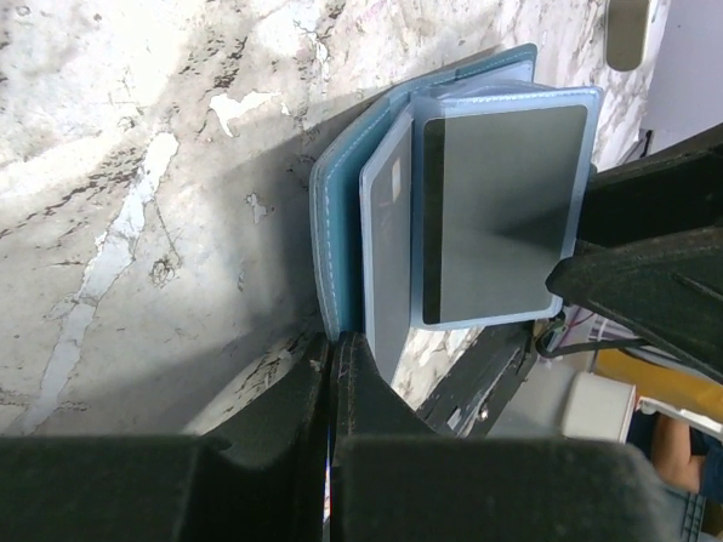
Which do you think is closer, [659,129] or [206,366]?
[206,366]

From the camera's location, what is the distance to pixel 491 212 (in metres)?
0.174

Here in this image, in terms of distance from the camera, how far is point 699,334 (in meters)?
0.167

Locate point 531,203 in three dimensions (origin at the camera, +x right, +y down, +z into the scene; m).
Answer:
(0.056, -0.022, 0.174)

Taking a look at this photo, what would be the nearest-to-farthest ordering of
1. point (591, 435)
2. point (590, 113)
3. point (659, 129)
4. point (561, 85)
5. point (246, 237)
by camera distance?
point (246, 237), point (590, 113), point (561, 85), point (659, 129), point (591, 435)

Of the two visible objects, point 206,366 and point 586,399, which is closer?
point 206,366

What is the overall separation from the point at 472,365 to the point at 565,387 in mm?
486

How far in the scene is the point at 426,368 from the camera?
26.6 cm

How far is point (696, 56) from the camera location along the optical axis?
59.8 centimetres

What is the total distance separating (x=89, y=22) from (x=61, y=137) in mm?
20

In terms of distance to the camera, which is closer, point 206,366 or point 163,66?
point 163,66

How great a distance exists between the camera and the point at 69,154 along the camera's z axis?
0.298 feet

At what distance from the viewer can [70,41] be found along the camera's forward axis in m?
0.086

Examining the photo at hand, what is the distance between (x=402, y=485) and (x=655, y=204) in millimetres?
195

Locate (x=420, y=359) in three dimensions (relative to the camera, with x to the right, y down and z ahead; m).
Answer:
(0.029, 0.043, 0.257)

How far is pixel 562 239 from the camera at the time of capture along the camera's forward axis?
18.4 cm

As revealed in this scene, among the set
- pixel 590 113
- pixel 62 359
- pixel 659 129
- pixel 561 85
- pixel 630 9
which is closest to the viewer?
pixel 62 359

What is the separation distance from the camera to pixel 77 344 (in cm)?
10.2

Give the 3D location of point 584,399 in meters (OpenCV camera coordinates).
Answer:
(0.323, 0.187, 0.758)

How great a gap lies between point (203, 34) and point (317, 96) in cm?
3.9

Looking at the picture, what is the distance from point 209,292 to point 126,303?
0.022 meters

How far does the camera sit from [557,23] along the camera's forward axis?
0.279 m

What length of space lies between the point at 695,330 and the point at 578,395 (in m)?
0.655
